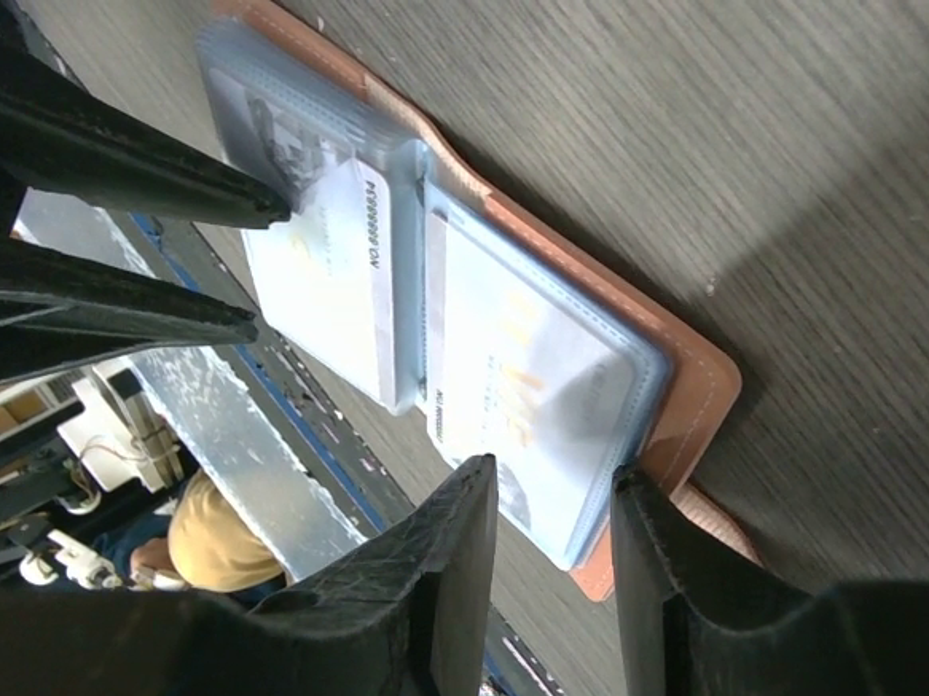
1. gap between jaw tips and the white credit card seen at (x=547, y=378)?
About 2.2 centimetres straight-line.
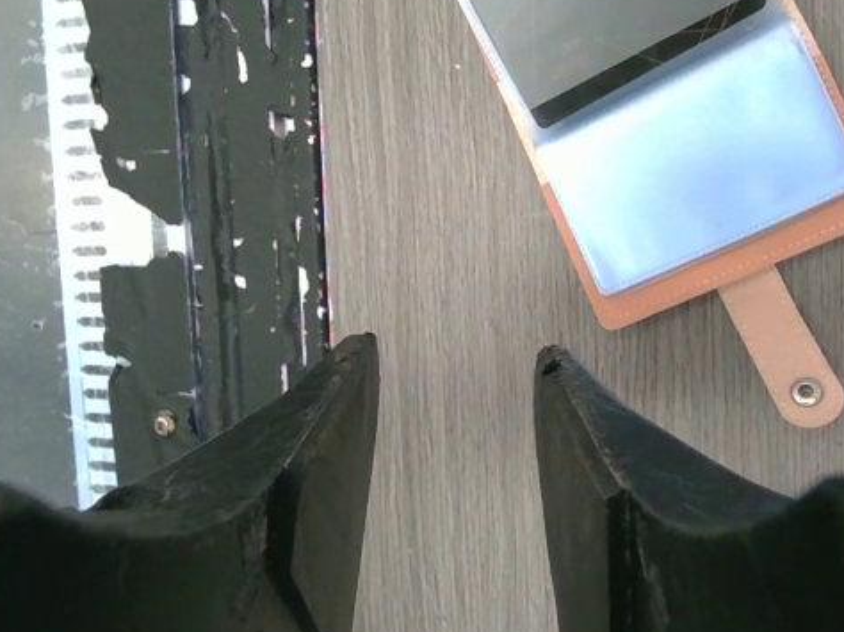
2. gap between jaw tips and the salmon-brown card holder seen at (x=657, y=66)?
About 15.7 centimetres straight-line.
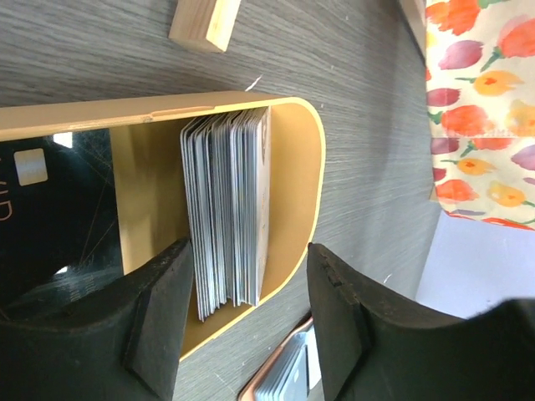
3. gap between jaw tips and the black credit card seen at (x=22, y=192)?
About 8.2 centimetres straight-line.
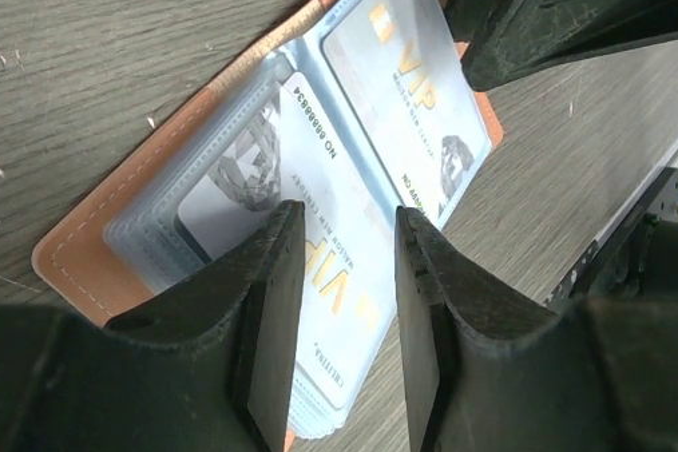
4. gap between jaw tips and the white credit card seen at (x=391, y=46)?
About 6.4 centimetres straight-line.
